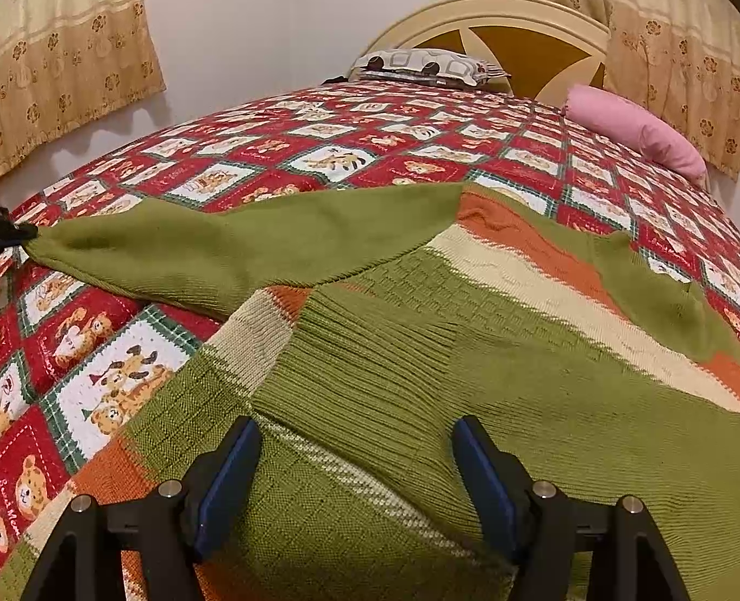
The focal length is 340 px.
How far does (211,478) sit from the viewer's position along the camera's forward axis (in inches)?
2.65

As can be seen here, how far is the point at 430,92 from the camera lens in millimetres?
916

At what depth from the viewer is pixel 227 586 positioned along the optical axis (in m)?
0.064

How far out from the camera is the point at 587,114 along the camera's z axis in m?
0.763

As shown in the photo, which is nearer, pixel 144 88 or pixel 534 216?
pixel 534 216

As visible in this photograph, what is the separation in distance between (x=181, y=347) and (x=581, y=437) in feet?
0.599

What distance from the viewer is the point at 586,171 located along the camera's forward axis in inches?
15.73

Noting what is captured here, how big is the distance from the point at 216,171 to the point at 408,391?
1.119 feet

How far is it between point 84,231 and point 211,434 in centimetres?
27.4

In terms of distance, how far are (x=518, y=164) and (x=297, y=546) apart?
424mm

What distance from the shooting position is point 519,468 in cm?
7.5

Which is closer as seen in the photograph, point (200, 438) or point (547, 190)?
point (200, 438)

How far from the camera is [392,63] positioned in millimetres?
1175

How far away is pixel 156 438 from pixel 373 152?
1.163ft

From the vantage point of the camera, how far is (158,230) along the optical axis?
20.3 cm

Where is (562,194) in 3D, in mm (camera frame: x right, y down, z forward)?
(194, -111, 285)

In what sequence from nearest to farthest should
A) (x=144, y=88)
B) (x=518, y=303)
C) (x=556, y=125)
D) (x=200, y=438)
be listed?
1. (x=200, y=438)
2. (x=518, y=303)
3. (x=556, y=125)
4. (x=144, y=88)

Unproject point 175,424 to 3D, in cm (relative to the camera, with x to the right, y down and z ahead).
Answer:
(-7.0, 4.4, 10.0)

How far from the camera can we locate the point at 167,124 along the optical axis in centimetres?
131.3

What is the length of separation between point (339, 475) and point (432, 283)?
0.346ft

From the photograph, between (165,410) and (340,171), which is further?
(340,171)

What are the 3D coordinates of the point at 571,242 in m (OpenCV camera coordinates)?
(0.148, -0.046, 0.212)

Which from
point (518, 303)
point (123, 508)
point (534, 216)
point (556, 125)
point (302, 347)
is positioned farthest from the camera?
point (556, 125)
